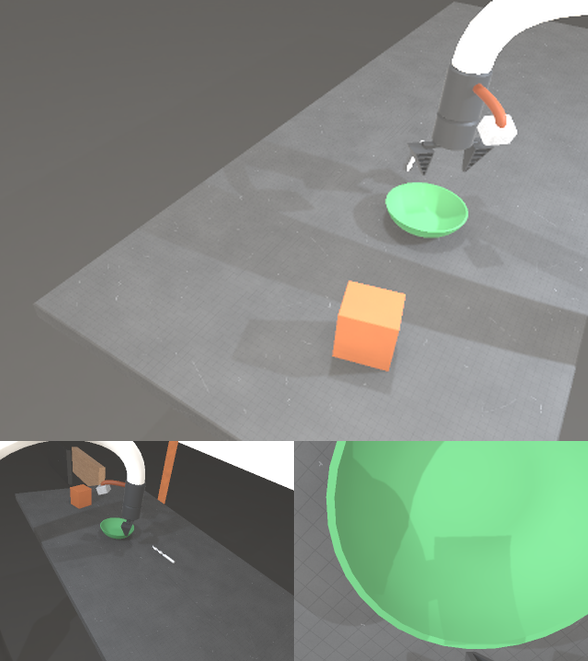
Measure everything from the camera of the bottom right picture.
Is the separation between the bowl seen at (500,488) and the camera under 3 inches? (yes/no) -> No
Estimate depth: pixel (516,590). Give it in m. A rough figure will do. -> The depth is 0.19 metres.
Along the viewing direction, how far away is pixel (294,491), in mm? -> I'd say 168 millimetres.
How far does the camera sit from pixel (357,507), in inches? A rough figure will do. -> Pixel (357,507) sits about 6 inches away.
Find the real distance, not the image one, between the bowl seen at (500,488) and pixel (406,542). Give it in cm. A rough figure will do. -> ~5 centimetres
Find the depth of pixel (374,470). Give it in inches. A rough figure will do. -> Estimated at 6 inches.
